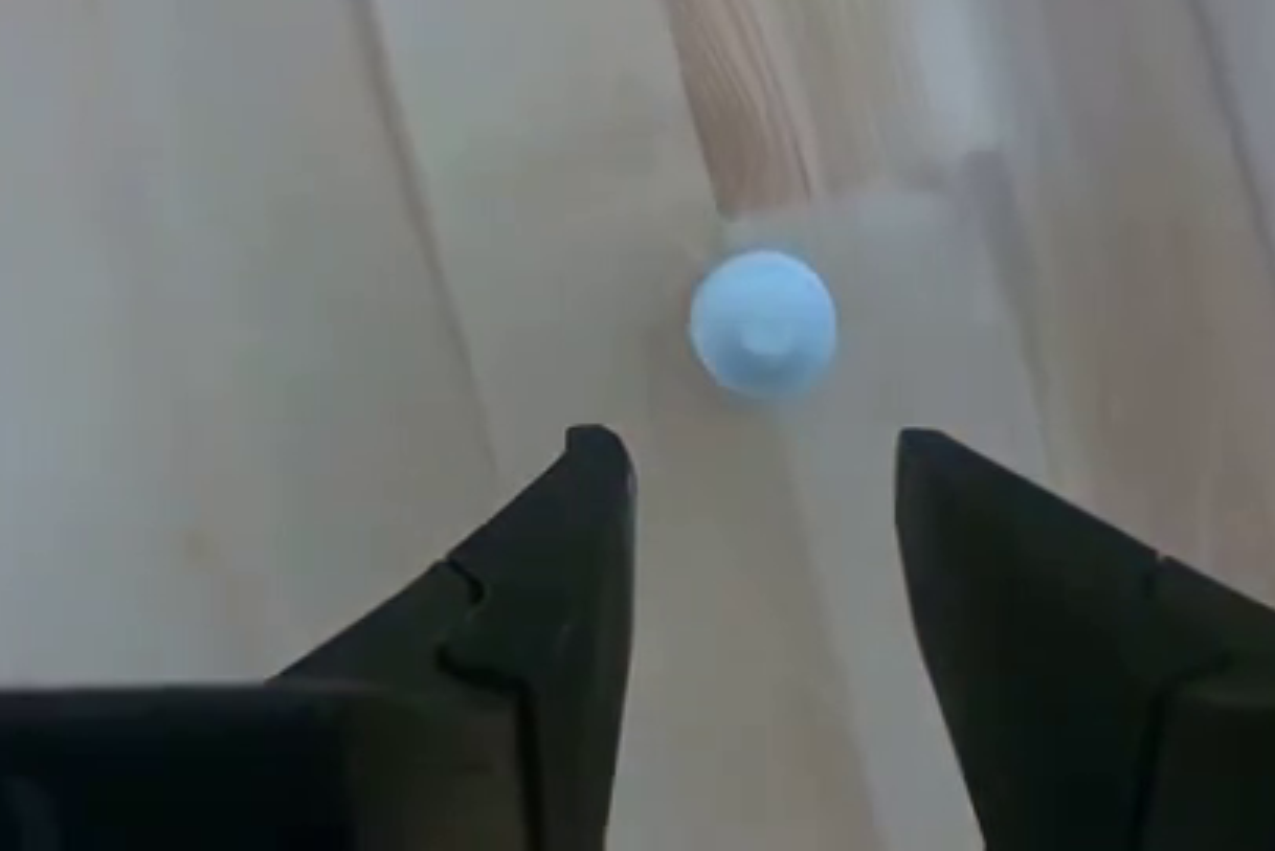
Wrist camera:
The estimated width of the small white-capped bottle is 20 millimeters.
